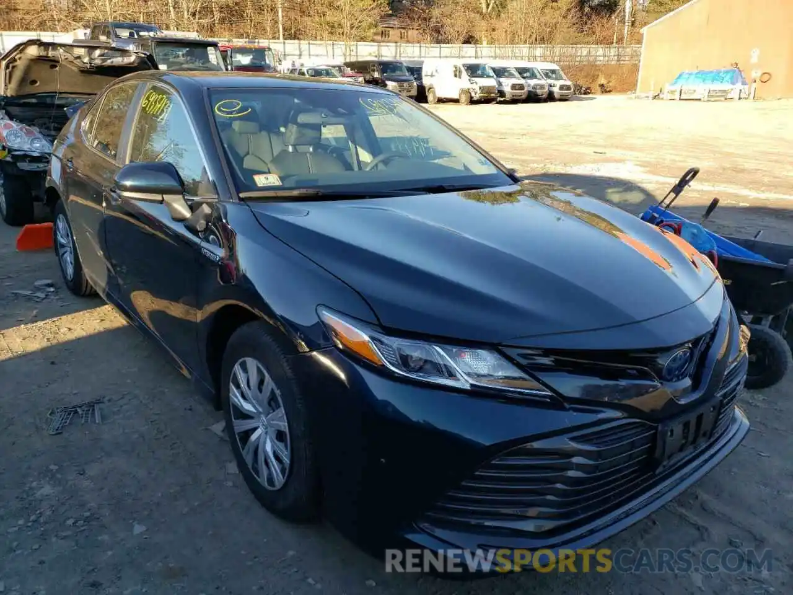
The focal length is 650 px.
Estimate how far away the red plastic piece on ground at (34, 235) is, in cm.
631.2
